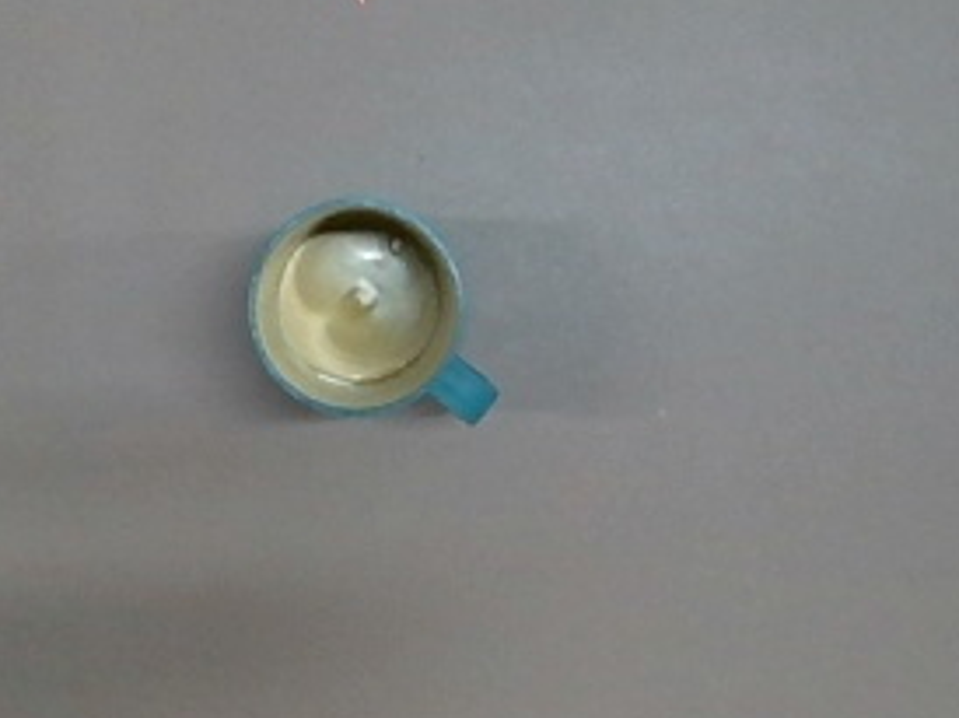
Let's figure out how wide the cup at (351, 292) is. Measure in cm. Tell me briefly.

Roughly 9.1 cm.

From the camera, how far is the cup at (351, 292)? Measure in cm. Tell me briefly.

That's 59.8 cm.

